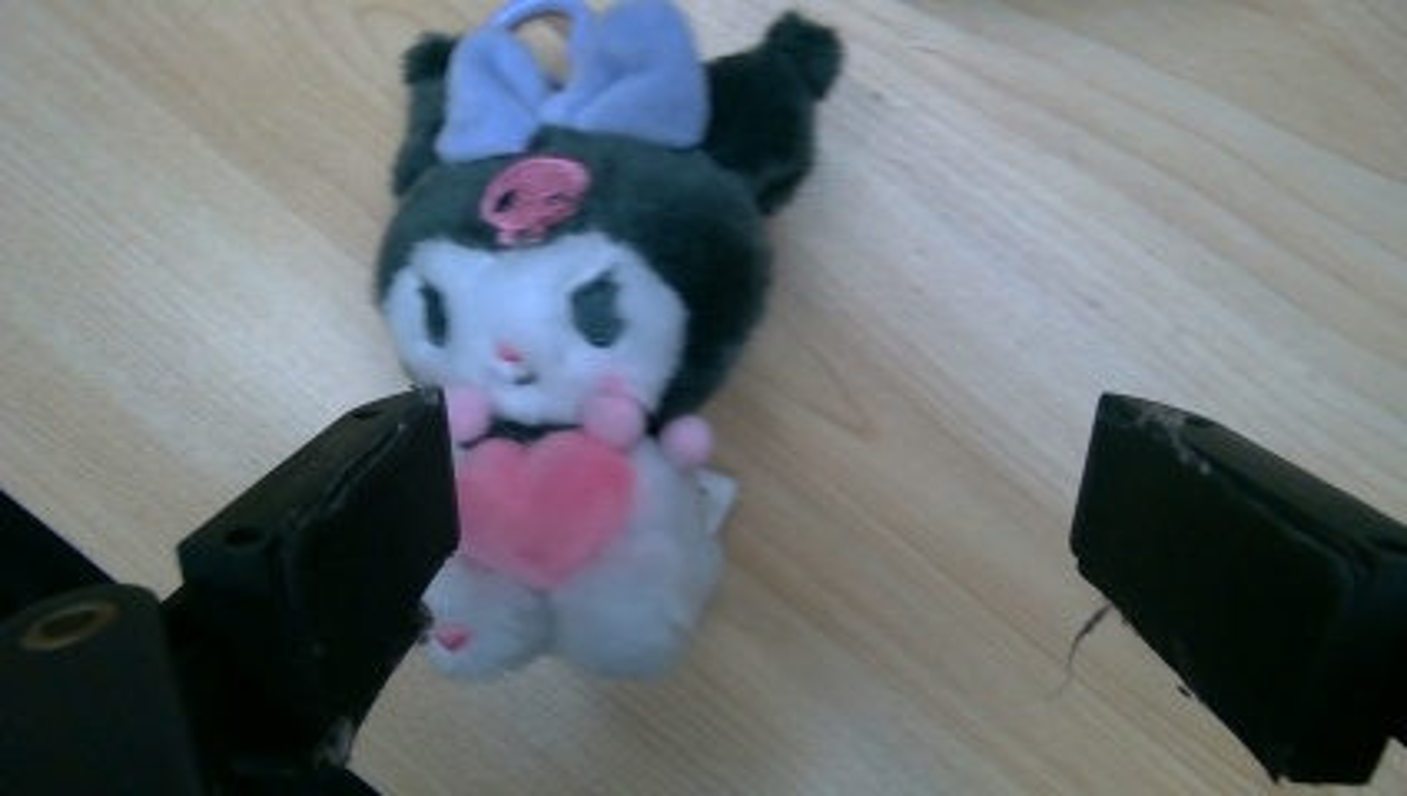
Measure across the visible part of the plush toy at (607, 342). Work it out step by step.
Actual span ≈ 6.2 cm
Edges: (385, 313), (734, 359)
Span in the image = √((734 − 385)² + (359 − 313)²) = 352 px
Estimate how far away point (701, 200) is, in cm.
11.9
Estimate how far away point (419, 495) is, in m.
0.082
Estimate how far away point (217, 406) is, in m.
0.164
